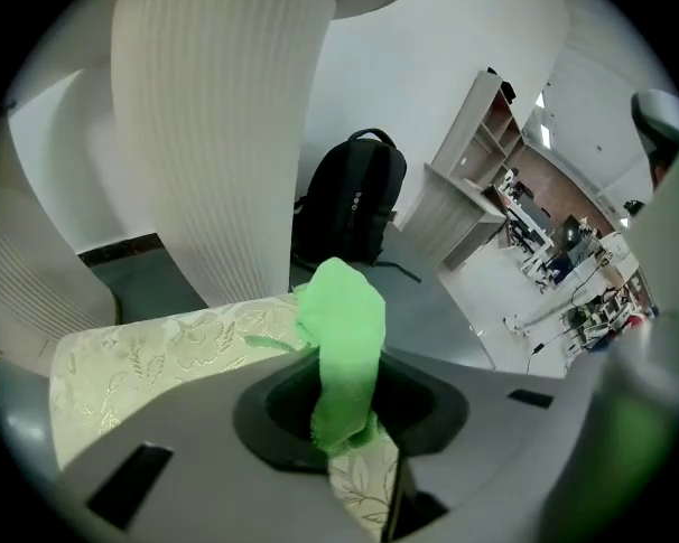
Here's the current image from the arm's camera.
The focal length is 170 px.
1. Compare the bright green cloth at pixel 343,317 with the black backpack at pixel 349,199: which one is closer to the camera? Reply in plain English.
The nearer one is the bright green cloth.
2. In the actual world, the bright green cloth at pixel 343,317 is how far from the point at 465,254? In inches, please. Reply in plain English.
Around 64.7 in, point to point.
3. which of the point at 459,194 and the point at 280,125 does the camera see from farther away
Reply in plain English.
It would be the point at 459,194.
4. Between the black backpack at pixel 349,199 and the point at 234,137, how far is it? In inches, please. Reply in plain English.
Best guess: 15.3 in.
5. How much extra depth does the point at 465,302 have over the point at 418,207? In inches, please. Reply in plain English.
That's about 11.9 in.
